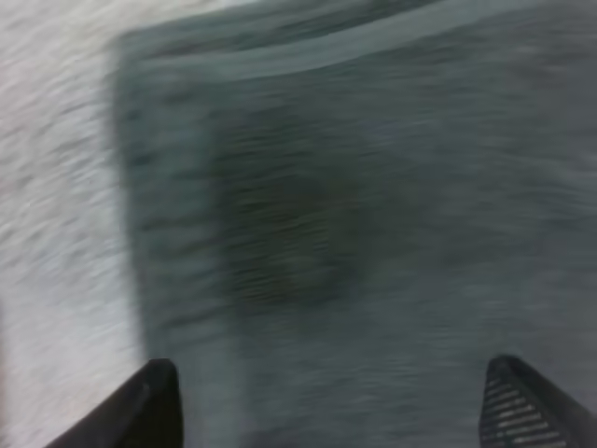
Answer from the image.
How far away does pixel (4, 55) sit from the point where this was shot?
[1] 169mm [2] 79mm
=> 1
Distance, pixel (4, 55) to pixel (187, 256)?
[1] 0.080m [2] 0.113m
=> 1
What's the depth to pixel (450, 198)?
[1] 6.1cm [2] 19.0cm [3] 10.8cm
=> 2
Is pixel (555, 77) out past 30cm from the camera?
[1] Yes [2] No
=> 2
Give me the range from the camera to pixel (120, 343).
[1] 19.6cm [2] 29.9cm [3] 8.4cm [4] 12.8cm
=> 1
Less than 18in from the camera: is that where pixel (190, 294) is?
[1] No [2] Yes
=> 2
